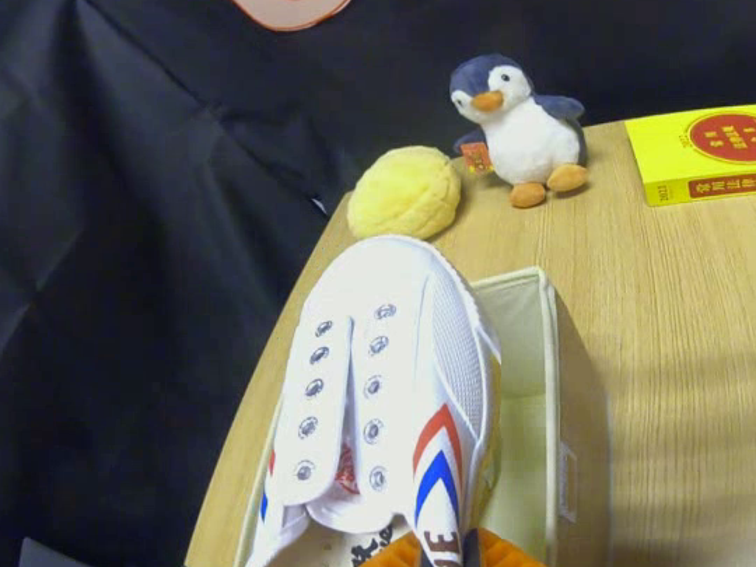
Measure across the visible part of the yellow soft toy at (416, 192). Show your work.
True size ≈ 14.2 cm
Opposite edges: (353, 191), (460, 193)
Apparent size = sqrt((460 - 353)^2 + (193 - 191)^2) = 107 px
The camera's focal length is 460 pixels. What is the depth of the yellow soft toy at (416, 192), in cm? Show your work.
Depth = focal length * true size / apparent size = 460 * 14.2 / 107 = 61.0 cm
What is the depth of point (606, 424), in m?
0.35
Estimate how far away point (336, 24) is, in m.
0.63
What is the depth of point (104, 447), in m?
0.77
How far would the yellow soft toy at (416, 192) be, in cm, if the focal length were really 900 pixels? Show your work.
Depth = focal length * true size / apparent size = 900 * 14.2 / 107 = 119.4 cm
